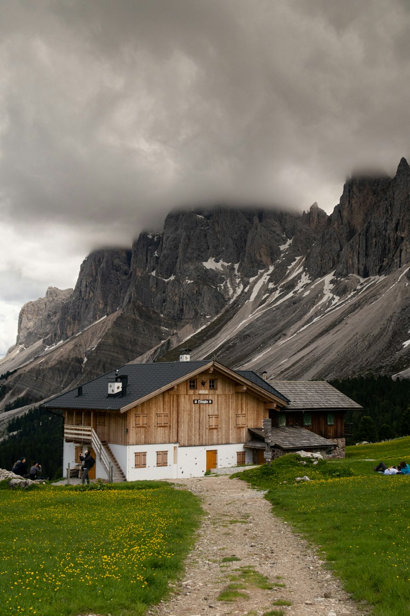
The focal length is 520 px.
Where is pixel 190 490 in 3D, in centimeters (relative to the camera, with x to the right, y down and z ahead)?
(-89, 1131, 3190)

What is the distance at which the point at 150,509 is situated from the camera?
22924mm

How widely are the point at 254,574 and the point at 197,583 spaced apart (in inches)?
66.1

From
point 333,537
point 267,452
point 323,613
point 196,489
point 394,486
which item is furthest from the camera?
point 267,452

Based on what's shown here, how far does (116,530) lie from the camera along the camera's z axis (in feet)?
58.3

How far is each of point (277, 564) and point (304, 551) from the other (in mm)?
1579

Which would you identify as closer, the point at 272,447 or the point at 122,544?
the point at 122,544

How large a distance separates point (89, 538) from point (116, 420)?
30.4 metres

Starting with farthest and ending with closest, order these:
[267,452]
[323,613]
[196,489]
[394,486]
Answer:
[267,452] → [196,489] → [394,486] → [323,613]

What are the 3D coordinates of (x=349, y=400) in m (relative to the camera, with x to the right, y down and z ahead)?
(16.32, 10.55, 58.34)

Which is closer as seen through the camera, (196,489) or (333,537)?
(333,537)

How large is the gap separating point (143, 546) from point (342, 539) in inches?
237

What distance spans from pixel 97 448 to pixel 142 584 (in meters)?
35.8

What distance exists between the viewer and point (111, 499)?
26619mm

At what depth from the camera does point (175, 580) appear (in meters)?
12.9

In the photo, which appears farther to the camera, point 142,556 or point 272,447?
point 272,447

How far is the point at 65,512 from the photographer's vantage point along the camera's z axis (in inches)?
869

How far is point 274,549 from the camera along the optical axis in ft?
54.0

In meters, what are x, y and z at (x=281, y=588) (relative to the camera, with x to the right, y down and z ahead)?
(1.85, 6.75, 12.42)

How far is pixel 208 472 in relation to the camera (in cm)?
4466

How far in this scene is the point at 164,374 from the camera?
47.6m

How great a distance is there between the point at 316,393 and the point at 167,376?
61.6 ft

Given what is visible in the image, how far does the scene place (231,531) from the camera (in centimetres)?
1948
